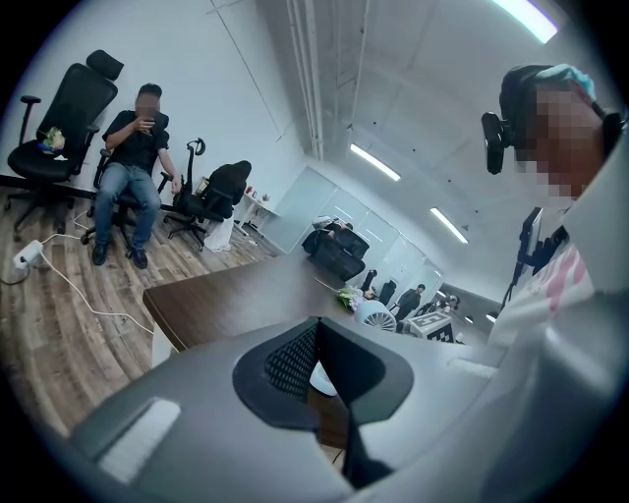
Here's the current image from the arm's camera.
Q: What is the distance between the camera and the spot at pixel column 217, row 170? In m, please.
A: Its depth is about 1.51 metres.
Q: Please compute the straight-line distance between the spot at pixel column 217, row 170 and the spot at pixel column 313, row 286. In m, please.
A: Looks like 1.84 metres.
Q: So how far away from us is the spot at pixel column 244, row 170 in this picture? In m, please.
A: Maybe 1.67 metres.
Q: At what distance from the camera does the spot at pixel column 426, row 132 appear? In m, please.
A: That's 2.05 metres.
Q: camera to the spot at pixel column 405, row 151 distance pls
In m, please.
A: About 2.79 metres from the camera.
